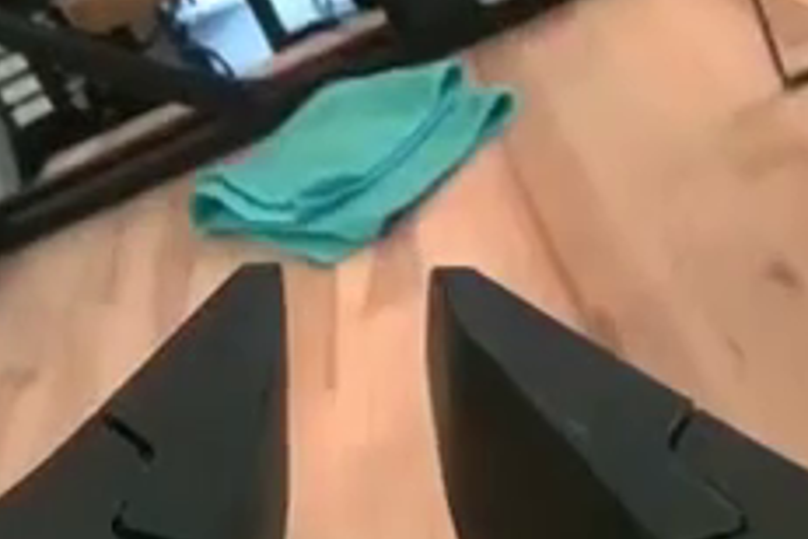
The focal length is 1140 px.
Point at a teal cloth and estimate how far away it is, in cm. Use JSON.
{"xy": [355, 152], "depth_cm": 64.3}
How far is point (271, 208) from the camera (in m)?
0.637
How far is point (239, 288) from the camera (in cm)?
9.9
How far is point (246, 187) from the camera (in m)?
0.668
